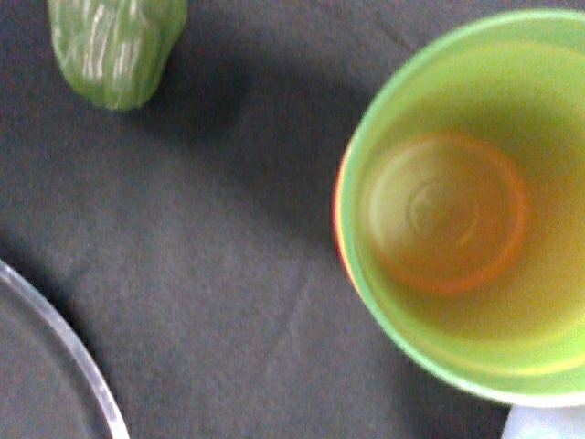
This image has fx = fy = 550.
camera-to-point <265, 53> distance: 222 mm
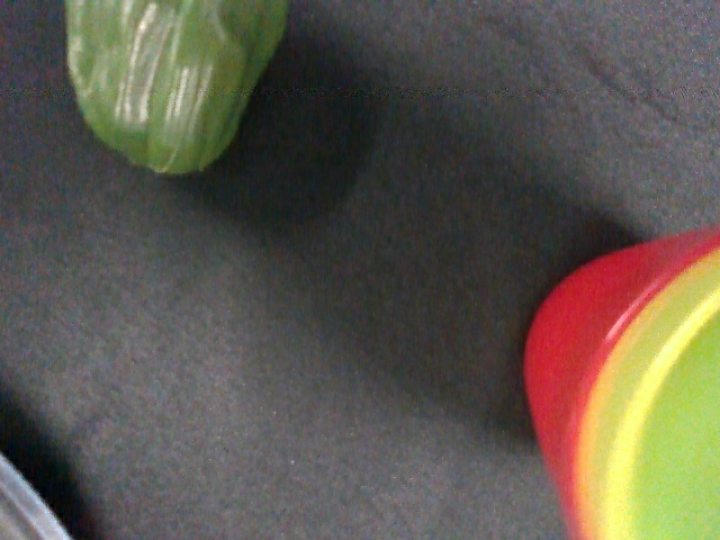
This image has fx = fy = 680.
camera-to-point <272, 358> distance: 176 mm
